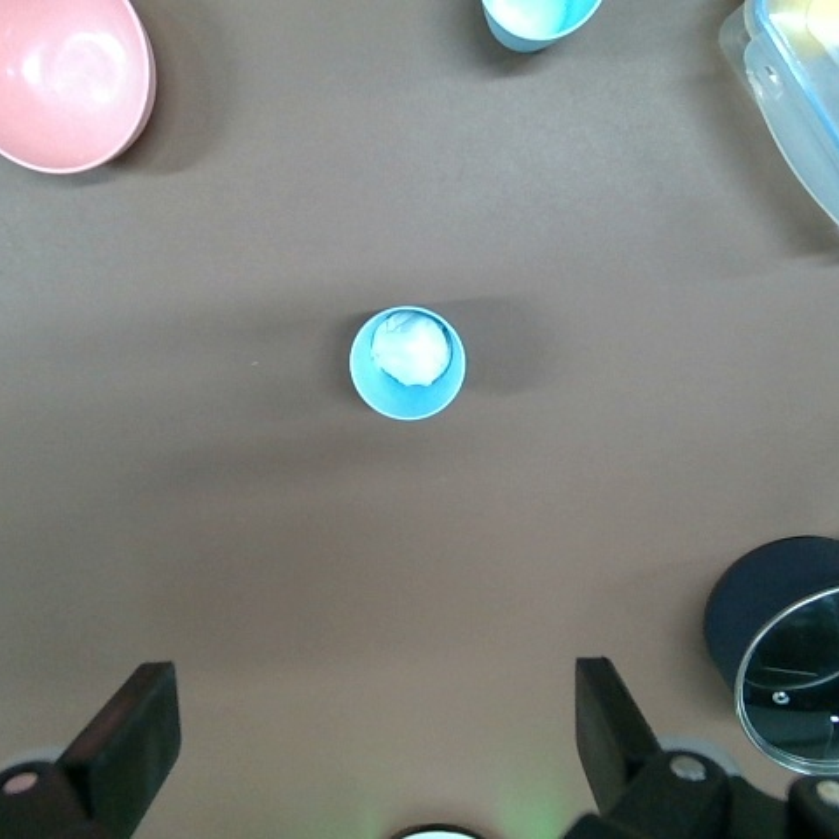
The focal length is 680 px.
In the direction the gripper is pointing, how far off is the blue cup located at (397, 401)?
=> 35.0 centimeters
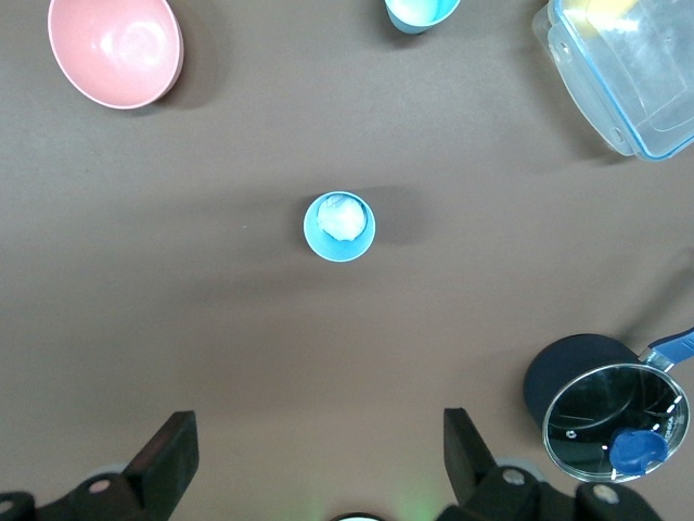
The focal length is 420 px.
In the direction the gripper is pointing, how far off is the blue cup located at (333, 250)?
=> 34.9 centimeters
